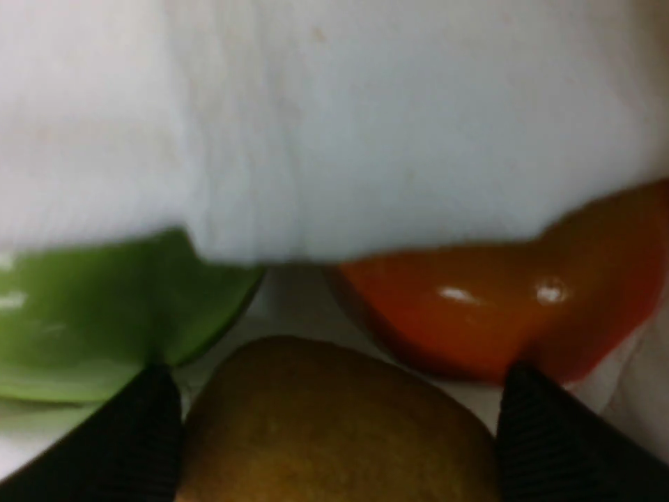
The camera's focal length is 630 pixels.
<question>What's the camera's distance to the point at pixel [54, 328]?</question>
<answer>4.0in</answer>
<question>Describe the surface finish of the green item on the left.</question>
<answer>smooth and glossy</answer>
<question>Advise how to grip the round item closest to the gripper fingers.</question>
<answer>gently, without squeezing hard</answer>
<question>Give me the range from the camera to the orange-red fruit at pixel [506, 299].</question>
<answer>4.2in</answer>
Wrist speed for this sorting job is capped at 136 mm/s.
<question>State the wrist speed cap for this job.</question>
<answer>136 mm/s</answer>
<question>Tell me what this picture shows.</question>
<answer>A blurry close-up shows a green item, a red-orange item and a brownish-orange item near dark gripper fingers, with white material covering the top.</answer>
